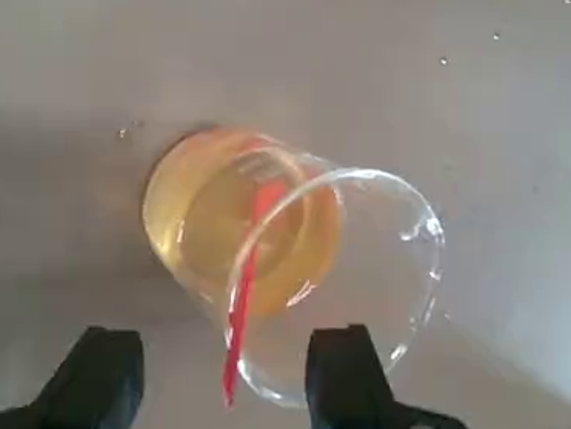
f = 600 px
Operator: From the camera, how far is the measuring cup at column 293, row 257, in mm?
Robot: Looks like 256 millimetres.
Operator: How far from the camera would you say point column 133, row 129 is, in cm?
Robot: About 23.2 centimetres.
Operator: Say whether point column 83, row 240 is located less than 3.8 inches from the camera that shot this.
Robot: no
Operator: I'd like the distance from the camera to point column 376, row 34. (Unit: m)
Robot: Close to 0.272 metres.
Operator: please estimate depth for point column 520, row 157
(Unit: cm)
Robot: About 34.2 centimetres from the camera.
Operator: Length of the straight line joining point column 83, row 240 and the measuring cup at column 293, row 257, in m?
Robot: Somewhere around 0.086 metres.
